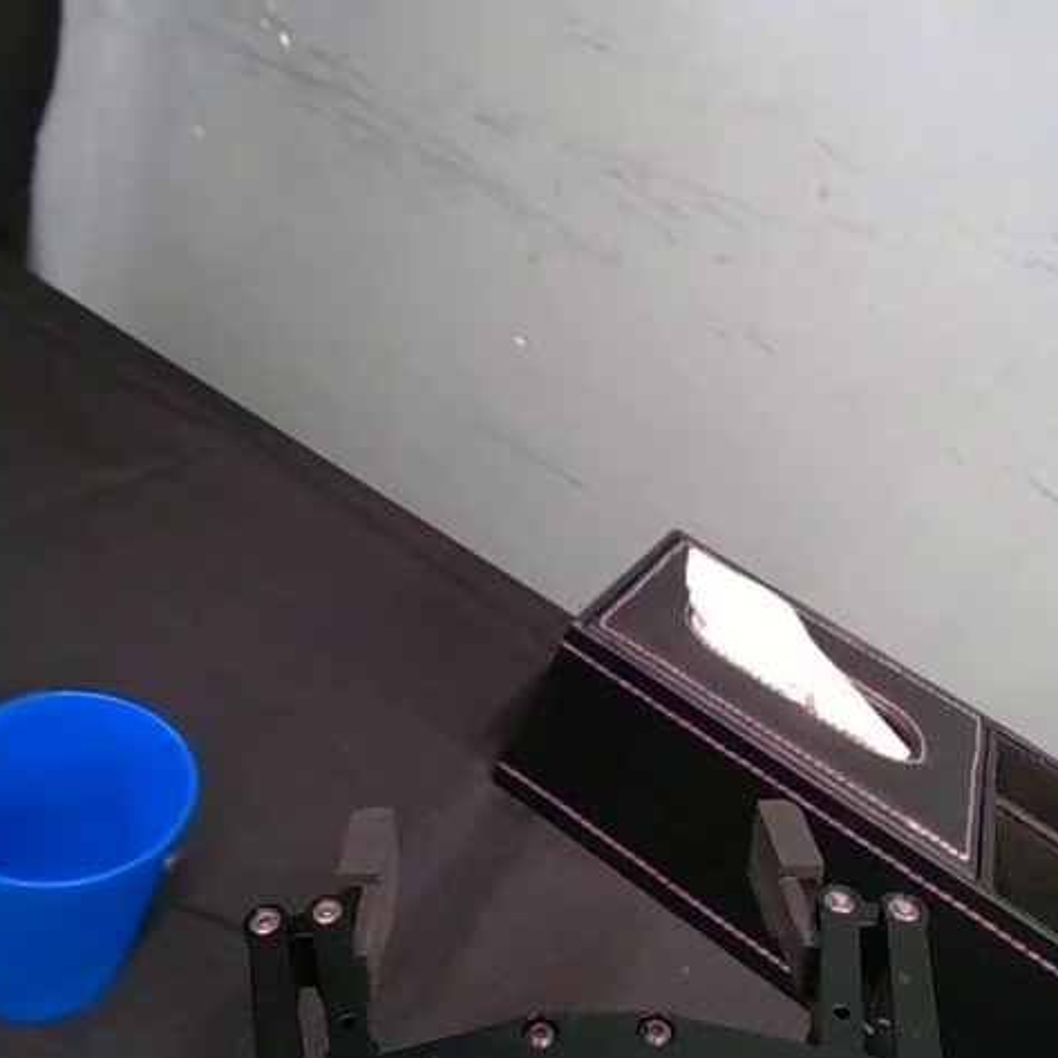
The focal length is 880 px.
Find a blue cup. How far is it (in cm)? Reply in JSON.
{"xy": [52, 839], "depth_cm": 27.4}
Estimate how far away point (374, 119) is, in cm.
76.8
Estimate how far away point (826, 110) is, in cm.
60.3
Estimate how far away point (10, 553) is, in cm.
40.4
